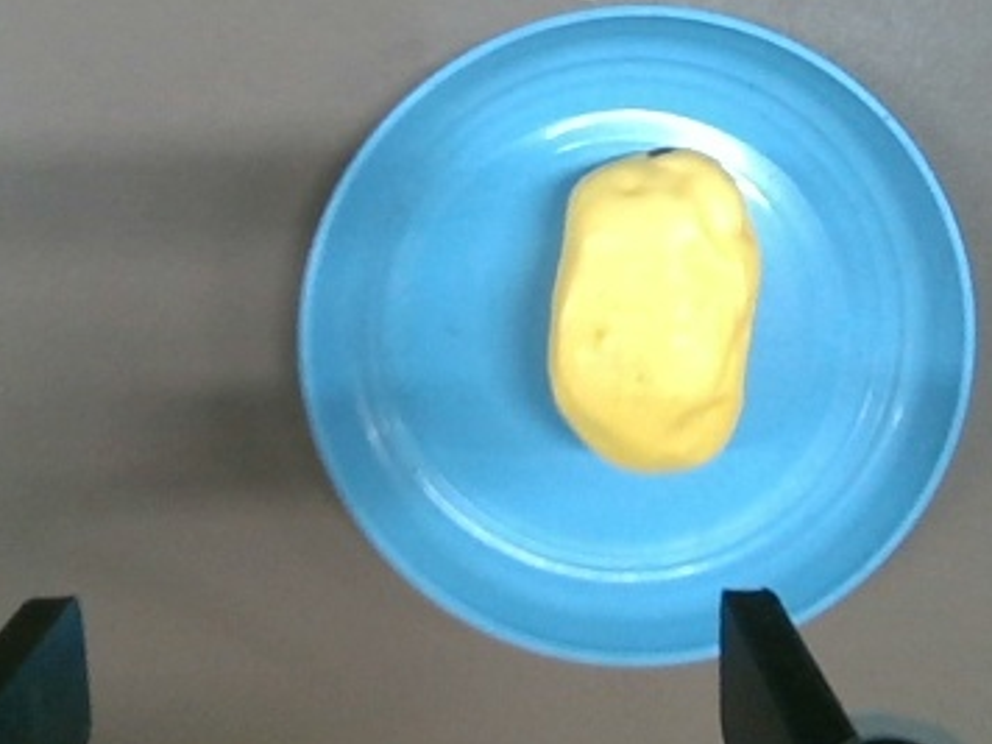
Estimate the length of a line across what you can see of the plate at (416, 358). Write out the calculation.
Real span ≈ 19.9 cm
Opposite edges: (320, 457), (952, 212)
Span in pixels = sqrt((952 - 320)^2 + (457 - 212)^2) = 678 px
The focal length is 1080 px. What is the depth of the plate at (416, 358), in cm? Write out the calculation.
Depth = focal length * real span / span in pixels = 1080 * 19.9 / 678 = 31.7 cm
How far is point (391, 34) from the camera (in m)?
0.331
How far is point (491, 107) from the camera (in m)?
0.319
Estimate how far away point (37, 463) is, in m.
0.350
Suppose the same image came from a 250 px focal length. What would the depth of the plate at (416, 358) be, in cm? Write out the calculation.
Depth = focal length * real span / span in pixels = 250 * 19.9 / 678 = 7.3 cm
